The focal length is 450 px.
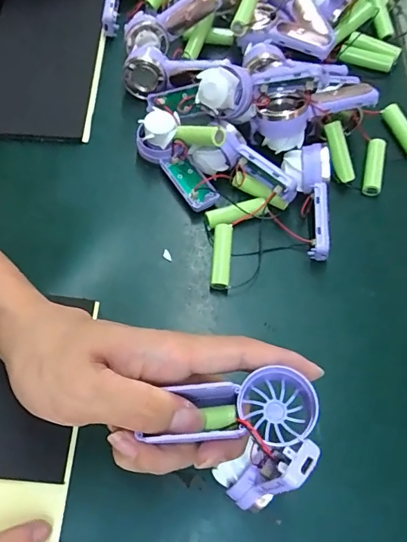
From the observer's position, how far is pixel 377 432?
306 millimetres

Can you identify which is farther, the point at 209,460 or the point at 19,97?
the point at 19,97

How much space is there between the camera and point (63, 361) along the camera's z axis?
8.73 inches

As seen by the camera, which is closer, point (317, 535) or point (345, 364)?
point (317, 535)

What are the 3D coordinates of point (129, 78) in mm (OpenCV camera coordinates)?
(-69, -177, 420)

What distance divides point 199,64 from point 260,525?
35.9cm

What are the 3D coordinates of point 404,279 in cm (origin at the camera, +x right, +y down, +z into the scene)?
(15.7, 0.7, 36.1)

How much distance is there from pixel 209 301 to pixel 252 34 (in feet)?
0.832

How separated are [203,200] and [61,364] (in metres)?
0.190

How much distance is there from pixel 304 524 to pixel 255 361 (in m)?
0.124

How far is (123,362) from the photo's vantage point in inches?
8.95

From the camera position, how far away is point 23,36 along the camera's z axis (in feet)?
1.665

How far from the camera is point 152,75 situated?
0.408m

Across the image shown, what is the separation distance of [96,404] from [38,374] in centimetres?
3.4

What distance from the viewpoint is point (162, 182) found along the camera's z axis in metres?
0.392

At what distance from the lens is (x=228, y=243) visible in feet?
1.158

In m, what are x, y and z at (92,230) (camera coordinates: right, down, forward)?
(-0.089, -0.032, 0.361)

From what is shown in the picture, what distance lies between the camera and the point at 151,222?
37.2cm

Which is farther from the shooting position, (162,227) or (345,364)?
(162,227)

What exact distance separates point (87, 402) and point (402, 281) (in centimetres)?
26.5

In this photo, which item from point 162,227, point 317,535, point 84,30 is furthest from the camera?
point 84,30

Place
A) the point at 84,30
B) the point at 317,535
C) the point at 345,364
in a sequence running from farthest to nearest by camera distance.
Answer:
1. the point at 84,30
2. the point at 345,364
3. the point at 317,535

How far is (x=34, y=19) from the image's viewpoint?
0.499 metres
